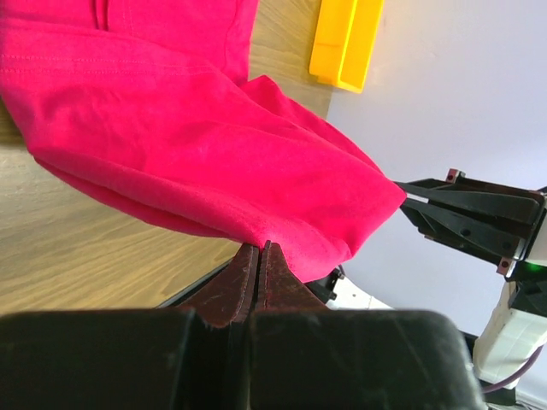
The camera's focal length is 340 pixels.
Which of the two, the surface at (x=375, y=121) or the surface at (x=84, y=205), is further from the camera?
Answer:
The surface at (x=375, y=121).
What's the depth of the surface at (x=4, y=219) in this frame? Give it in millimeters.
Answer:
About 202mm.
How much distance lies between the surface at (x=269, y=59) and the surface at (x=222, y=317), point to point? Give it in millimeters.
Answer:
About 448mm.
